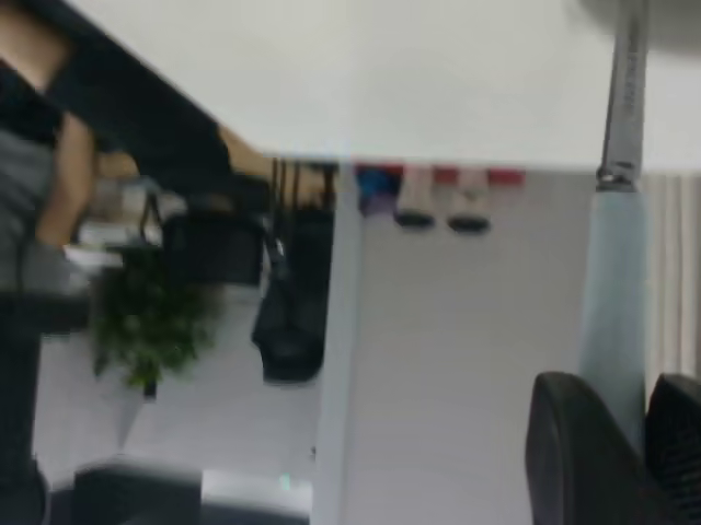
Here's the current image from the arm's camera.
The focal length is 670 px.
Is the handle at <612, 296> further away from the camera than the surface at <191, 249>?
No
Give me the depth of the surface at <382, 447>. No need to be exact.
132 centimeters
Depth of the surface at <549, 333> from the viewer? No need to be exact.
123 centimeters
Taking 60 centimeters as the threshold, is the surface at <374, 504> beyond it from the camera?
Yes
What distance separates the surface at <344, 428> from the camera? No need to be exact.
134 centimeters
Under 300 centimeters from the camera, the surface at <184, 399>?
No
